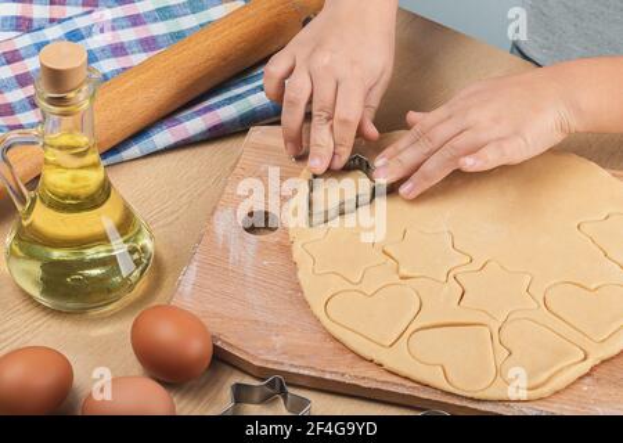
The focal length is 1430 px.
What distance is the brown egg located at (132, 399) from the camera at?
About 34.0 inches.
From where this photo was taken, how far away is the star-shaped cookie cutter located at (267, 396)?
About 36.6 inches.
With the heart-shaped dough cutout located at (375, 312) as zero, what's the depth of the point at (148, 134)?
About 6.4 inches.
In three-dimensional space, how far apart are the point at (148, 134) and the brown egg located at (132, 399)?
About 12.2 inches.
What's the distance from my viewpoint to the star-shaped dough cutout located at (425, 255)?
About 39.1 inches.
how far past the point at (512, 349) is the point at (313, 89), depth-wise
About 5.6 inches.
